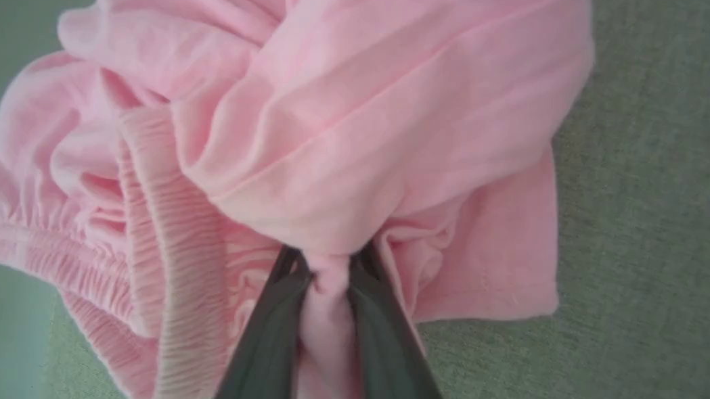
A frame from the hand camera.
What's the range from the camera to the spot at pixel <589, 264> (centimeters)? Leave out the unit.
11.0
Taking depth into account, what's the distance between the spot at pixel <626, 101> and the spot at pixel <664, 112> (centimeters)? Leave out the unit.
1.3
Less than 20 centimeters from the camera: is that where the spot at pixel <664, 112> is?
Yes
